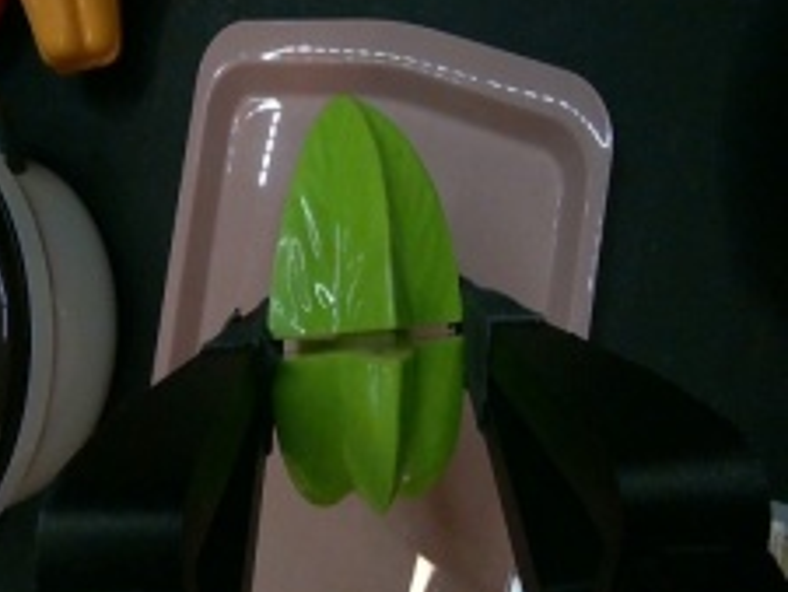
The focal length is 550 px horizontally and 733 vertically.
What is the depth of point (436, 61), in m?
0.19
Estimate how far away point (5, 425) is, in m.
0.18
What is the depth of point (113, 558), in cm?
7.1
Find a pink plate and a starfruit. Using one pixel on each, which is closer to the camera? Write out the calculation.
Pink plate: at (527, 190), depth ≈ 19.2 cm
Starfruit: at (358, 278), depth ≈ 11.3 cm
Depths: 11.3 < 19.2
Answer: starfruit
